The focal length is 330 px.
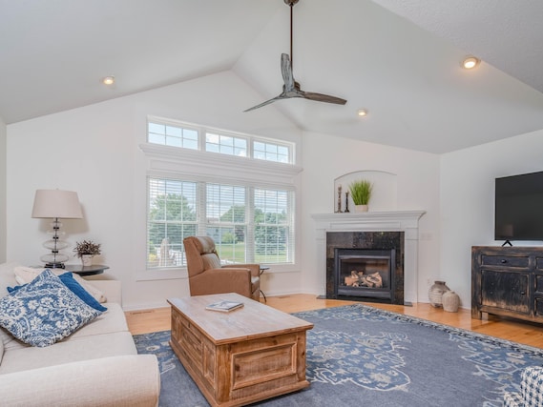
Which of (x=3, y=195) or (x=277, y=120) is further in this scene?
(x=277, y=120)

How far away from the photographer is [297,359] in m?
2.18

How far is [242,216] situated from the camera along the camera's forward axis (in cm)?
526

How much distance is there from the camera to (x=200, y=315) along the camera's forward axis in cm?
238

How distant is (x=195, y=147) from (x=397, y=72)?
2865 mm

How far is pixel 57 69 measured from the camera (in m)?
2.95

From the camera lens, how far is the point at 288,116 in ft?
18.6

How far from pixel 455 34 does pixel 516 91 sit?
1.79 m

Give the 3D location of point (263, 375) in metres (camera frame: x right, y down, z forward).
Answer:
(-0.05, 1.07, 2.06)

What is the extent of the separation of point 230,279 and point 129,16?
2.80m

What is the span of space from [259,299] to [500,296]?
9.79ft

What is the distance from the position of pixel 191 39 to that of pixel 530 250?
14.2 ft

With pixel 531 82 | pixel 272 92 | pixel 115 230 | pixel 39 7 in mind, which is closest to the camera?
pixel 39 7

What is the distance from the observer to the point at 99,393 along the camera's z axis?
39.9 inches

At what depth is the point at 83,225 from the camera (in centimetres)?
398

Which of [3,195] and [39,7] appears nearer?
[39,7]

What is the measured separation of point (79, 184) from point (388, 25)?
3896 millimetres

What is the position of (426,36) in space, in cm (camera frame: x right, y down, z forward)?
(147, -159, 319)

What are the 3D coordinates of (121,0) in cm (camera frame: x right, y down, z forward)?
(-112, -152, 242)

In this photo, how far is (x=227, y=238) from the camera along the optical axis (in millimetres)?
5099

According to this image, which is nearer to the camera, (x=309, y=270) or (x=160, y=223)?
(x=160, y=223)

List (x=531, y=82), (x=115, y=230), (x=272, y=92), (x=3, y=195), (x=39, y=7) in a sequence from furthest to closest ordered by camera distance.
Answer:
(x=272, y=92)
(x=115, y=230)
(x=3, y=195)
(x=531, y=82)
(x=39, y=7)

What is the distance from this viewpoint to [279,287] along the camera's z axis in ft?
17.9
